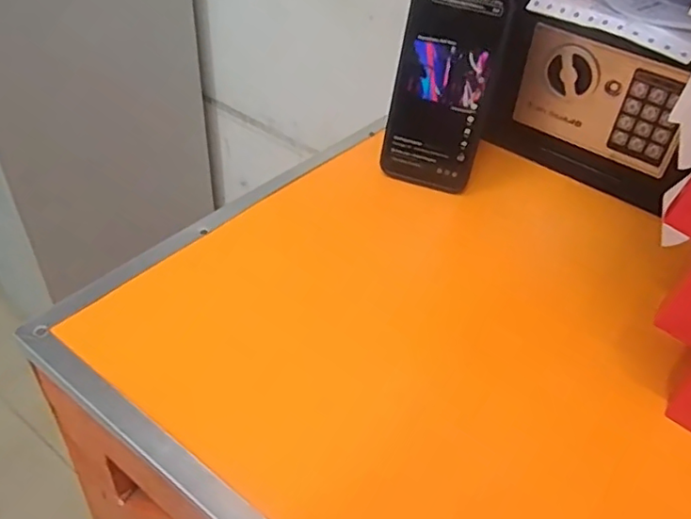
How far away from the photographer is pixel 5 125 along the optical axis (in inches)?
45.67

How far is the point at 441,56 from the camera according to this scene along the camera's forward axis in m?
0.476

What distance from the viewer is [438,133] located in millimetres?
504

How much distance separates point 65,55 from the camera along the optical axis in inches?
44.58

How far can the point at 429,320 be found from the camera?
0.586 meters

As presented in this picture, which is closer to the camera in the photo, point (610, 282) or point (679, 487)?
point (679, 487)

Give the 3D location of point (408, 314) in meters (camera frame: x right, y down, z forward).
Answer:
(0.066, 0.055, 0.592)

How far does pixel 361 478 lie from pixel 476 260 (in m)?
0.234

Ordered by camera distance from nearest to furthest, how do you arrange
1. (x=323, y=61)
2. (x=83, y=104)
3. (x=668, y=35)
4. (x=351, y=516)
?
(x=668, y=35), (x=351, y=516), (x=323, y=61), (x=83, y=104)

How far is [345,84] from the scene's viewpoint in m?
1.014

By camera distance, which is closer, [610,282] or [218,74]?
[610,282]

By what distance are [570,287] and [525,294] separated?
4.2cm

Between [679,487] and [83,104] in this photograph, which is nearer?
[679,487]

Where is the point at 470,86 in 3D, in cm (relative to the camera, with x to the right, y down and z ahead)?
(10.6, -14.6, 48.0)

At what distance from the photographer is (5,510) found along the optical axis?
1230 mm

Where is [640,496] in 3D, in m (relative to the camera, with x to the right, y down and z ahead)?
(0.221, 0.177, 0.426)

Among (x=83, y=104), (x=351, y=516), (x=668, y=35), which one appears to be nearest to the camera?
(x=668, y=35)

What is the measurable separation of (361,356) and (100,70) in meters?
0.929

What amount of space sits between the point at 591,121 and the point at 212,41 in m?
0.931

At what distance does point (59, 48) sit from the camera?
1.122 m

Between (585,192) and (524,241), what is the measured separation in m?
0.075

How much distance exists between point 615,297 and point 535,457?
159 millimetres

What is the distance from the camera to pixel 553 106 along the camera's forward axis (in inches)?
20.63
